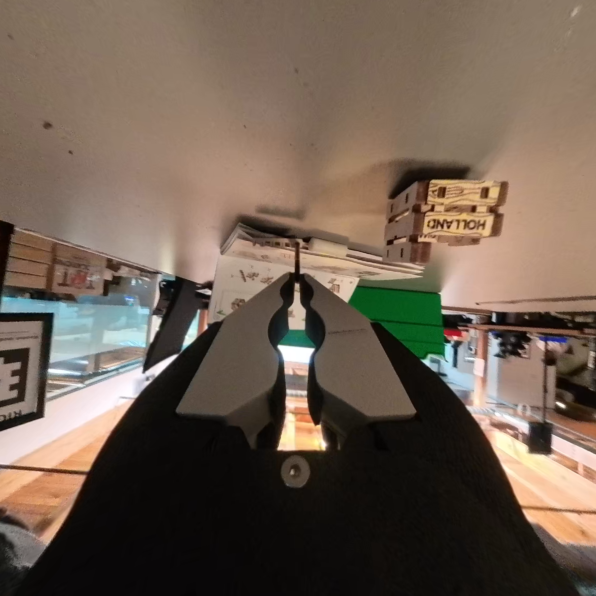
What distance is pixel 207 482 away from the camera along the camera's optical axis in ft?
0.159

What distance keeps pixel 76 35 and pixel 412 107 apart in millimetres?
74

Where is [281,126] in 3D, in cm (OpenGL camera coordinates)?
(-0.5, 4.9, -7.1)

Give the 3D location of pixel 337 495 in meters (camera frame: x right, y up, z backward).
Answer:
(0.007, -0.037, -0.047)

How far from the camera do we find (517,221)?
11.7 centimetres

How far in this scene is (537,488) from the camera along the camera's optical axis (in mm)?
3931

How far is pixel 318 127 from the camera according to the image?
7.1 cm

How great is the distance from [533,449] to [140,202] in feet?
12.224

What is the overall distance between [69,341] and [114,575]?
18.433 feet

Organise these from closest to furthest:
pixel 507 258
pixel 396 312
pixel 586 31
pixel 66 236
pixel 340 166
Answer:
1. pixel 586 31
2. pixel 340 166
3. pixel 507 258
4. pixel 66 236
5. pixel 396 312

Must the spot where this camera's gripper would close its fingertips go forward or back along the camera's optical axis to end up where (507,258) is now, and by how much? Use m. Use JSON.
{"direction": "forward", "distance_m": 0.022}

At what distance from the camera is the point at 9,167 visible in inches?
4.37

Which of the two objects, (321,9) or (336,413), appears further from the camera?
(336,413)

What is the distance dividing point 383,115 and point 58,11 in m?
0.070

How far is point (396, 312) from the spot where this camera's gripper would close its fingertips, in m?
0.276

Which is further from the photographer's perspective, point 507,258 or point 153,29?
point 507,258

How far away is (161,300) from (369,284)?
4798mm

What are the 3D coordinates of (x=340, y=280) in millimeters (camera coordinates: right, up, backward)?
(51, 21, -294)

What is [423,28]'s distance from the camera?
4.4cm

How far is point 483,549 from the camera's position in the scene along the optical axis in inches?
1.59

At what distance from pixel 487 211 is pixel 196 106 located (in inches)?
3.51

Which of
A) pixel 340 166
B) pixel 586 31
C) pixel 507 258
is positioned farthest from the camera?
pixel 507 258

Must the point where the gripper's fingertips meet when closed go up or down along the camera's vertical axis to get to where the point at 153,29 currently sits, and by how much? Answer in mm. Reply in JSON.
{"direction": "up", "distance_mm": 39}

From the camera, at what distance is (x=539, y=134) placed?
0.215ft

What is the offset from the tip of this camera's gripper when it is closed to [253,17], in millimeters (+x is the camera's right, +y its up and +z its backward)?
(-8, 37, 108)

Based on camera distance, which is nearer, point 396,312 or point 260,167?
point 260,167

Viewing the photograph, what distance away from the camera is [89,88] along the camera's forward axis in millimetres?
64
